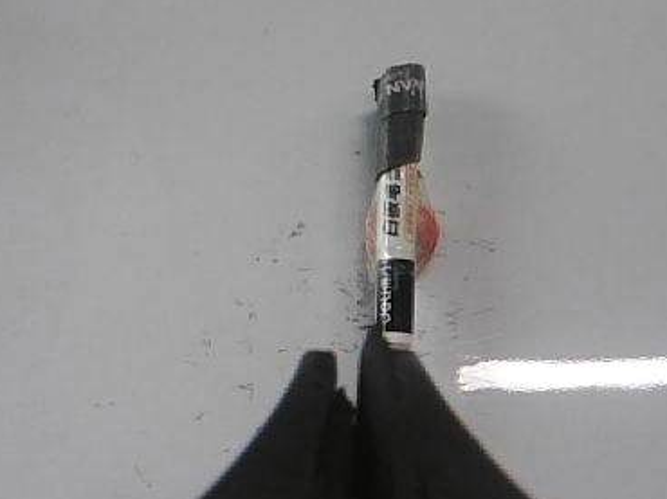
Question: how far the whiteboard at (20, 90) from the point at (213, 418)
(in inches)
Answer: around 6.5 inches

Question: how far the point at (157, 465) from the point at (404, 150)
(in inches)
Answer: around 6.1 inches

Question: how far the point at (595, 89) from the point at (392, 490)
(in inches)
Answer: around 12.3 inches

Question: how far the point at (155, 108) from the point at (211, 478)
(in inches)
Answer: around 6.1 inches

